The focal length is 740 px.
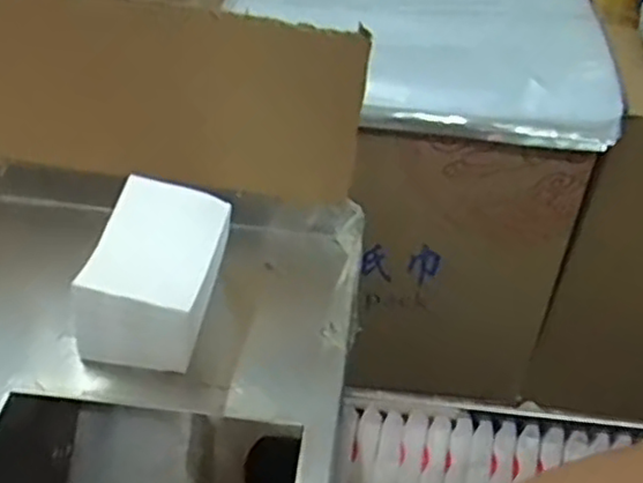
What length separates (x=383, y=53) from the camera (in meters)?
0.633

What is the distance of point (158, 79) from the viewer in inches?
19.48

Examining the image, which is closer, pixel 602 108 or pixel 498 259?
pixel 602 108

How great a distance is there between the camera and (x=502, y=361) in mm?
771

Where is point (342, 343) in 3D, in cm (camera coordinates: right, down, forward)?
(1.4, 6.7, 48.0)

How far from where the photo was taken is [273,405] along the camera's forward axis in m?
0.440

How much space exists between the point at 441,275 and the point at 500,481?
0.278 m

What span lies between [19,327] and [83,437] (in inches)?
5.26

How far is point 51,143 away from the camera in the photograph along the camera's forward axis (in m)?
0.535

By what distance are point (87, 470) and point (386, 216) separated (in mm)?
332

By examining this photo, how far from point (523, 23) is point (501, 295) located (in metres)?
0.252

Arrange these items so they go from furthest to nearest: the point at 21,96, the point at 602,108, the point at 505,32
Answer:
the point at 505,32
the point at 602,108
the point at 21,96

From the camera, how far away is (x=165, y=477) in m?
0.552

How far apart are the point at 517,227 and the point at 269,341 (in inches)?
11.76

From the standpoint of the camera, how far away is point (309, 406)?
440 mm

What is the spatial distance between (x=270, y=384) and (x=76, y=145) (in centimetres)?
22.2

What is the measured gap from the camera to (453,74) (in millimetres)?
620

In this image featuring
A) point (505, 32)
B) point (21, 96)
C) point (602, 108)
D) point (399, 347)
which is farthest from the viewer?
point (399, 347)

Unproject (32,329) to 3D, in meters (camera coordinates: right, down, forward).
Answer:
(-0.184, 0.057, 0.477)

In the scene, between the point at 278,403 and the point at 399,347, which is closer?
the point at 278,403

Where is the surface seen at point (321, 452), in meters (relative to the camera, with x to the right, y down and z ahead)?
(0.000, 0.122, 0.418)

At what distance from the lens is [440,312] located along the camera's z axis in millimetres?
740
